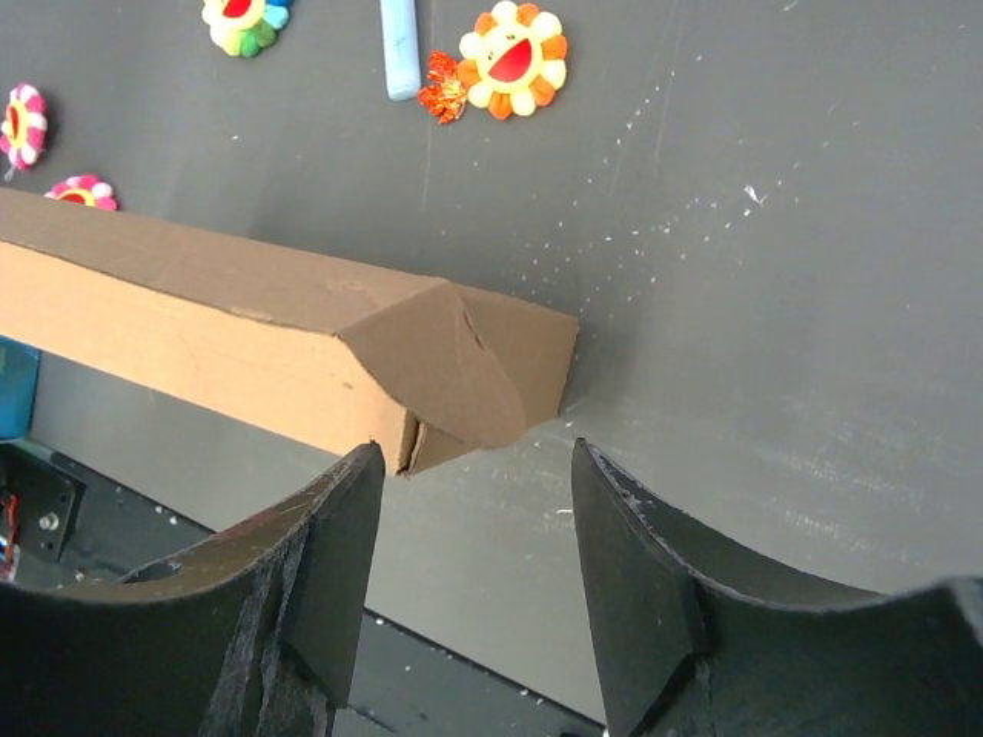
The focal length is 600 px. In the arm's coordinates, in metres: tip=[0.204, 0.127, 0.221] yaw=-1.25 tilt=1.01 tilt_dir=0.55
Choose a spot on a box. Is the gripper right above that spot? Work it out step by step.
Box: pixel (435, 376)
Where the gripper would land: (603, 443)
Gap right in the image: about -0.015 m
Gap up in the image: about 0.021 m
Image right, in the arm's axes = (cos(yaw), sin(yaw)) = (cos(-1.25), sin(-1.25)) = (0.315, -0.949)
Image up, in the arm's axes = (-sin(yaw), cos(yaw)) = (0.949, 0.315)
Move = gap right * image right + gap up * image up = -0.015 * (0.315, -0.949) + 0.021 * (0.949, 0.315) = (0.015, 0.021) m
Goal = tip + move = (0.204, 0.127) + (0.015, 0.021) = (0.219, 0.148) m
Length of the move = sqrt(0.015^2 + 0.021^2) = 0.026 m
Lined up (within 0.02 m)? 0.026 >= 0.02, so no
